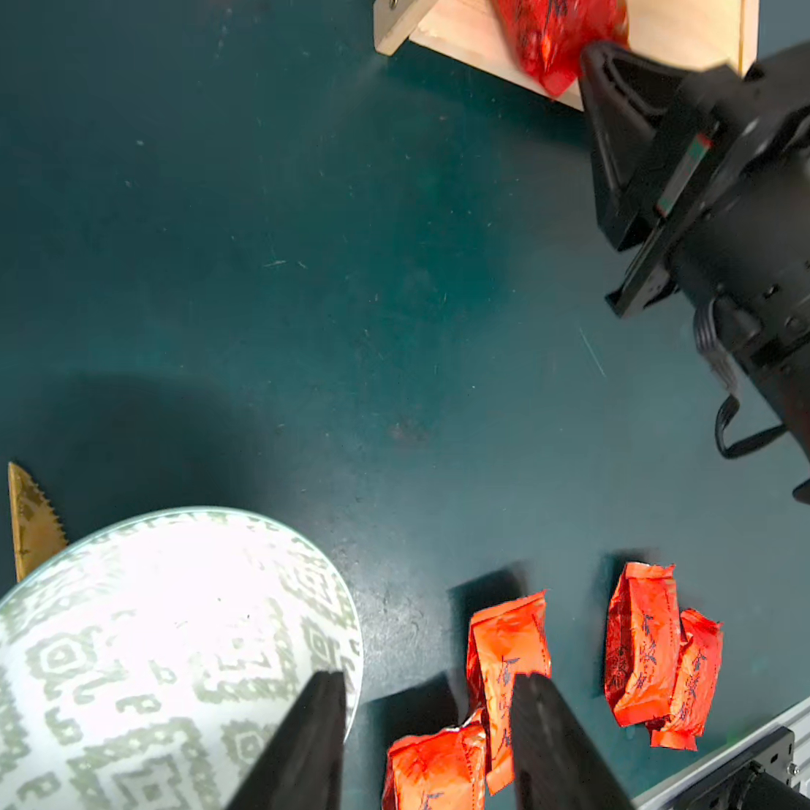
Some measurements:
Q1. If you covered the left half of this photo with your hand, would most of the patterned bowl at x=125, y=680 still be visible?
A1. no

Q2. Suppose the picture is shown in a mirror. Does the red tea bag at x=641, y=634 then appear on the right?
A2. no

